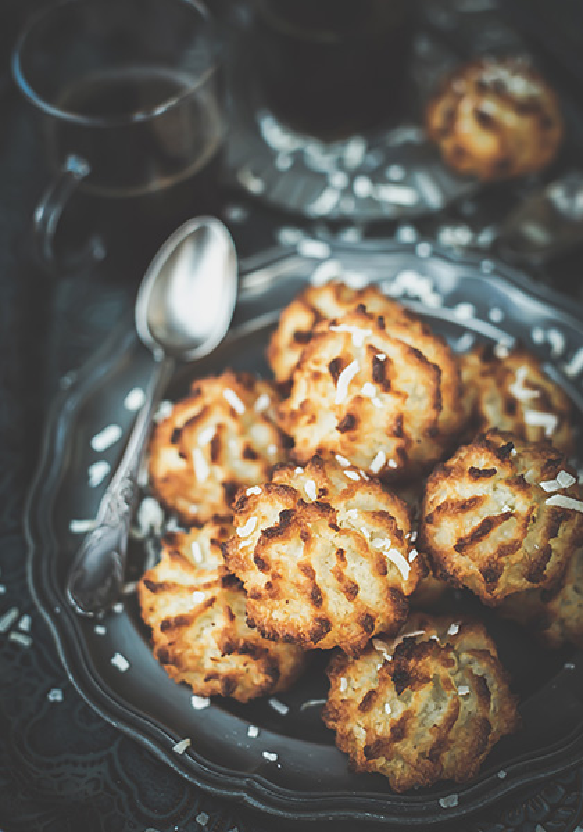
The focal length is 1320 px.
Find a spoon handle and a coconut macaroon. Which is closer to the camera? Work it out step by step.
Spoon handle: pixel (114, 516), depth ≈ 37.6 cm
Coconut macaroon: pixel (324, 556), depth ≈ 33.6 cm
Depths: 33.6 < 37.6
Answer: coconut macaroon
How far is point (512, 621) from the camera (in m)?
0.37
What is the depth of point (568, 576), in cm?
35.3
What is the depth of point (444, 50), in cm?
52.4
